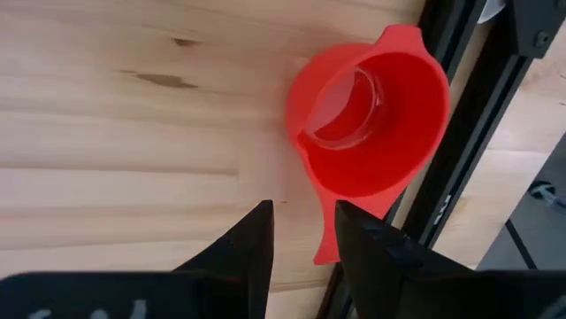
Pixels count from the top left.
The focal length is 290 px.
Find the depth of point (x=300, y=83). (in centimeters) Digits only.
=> 14.8
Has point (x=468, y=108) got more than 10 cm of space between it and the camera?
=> yes
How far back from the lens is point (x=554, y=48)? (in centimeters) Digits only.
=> 19.6
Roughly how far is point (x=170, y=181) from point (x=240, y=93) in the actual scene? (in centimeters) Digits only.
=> 6.5
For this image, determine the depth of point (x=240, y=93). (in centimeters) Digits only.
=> 15.3
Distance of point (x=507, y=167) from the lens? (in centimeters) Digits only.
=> 24.4
